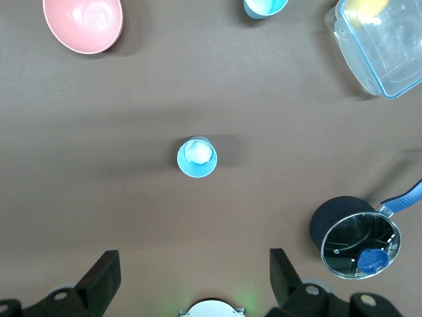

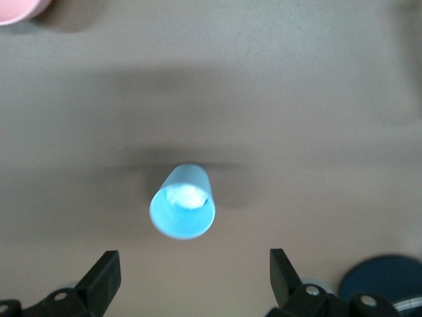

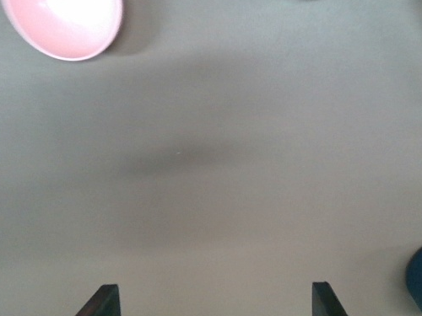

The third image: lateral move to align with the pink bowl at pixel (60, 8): 8.4 inches left
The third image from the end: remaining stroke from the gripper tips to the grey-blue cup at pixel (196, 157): 15.4 inches
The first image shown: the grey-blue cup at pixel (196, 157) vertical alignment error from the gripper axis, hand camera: 0.7 inches up
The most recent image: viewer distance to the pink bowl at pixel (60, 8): 16.2 inches
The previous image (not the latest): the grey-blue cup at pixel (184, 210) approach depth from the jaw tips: 7.5 inches
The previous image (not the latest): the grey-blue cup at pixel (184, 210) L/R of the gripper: left
